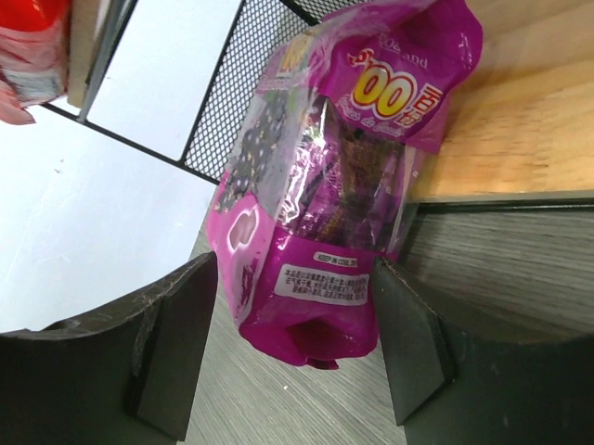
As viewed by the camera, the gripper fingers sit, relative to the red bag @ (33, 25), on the right.
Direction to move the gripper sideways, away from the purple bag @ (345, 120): left.
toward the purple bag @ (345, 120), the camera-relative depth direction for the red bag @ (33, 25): farther
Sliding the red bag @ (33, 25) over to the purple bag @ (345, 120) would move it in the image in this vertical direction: down.
